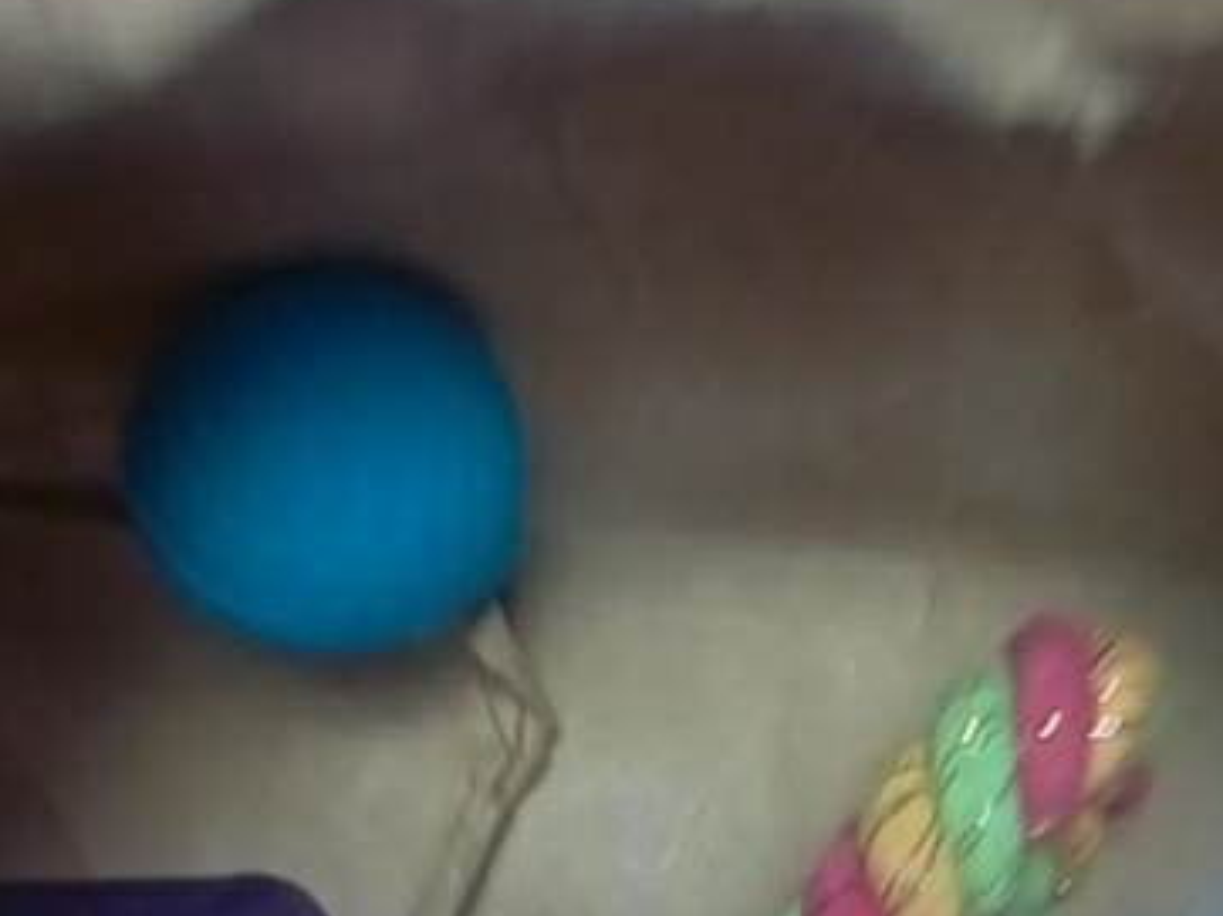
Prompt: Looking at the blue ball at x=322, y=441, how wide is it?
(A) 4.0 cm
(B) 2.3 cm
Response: A

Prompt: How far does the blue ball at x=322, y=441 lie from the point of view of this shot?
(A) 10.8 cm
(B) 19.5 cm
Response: A

